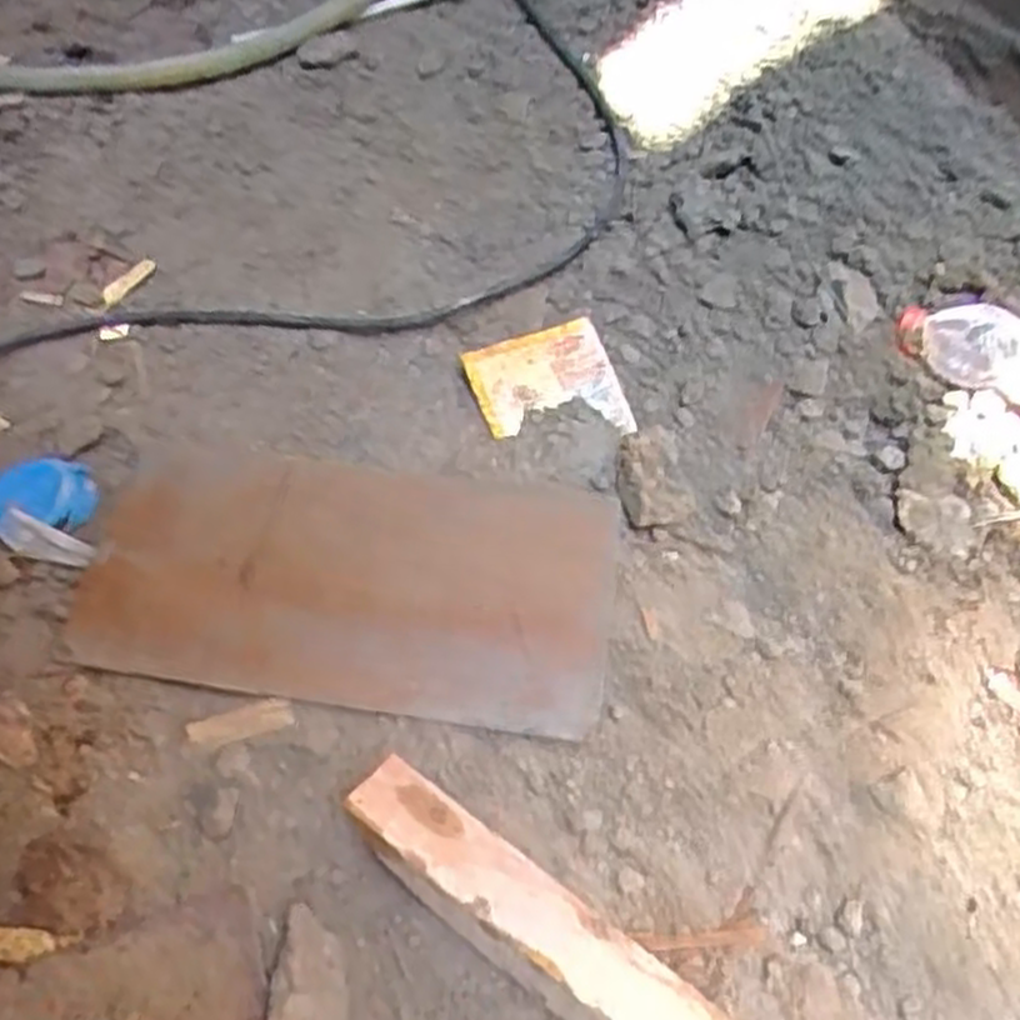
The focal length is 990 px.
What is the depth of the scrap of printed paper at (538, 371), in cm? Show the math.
Edges: (481, 414), (615, 373)
Real size ~ 9.0 cm
Size in the image = sqrt((615 - 481)**2 + (414 - 373)**2) = 140 px
Depth = focal length * real size / size in the image = 990 * 9.0 / 140 = 63.6 cm
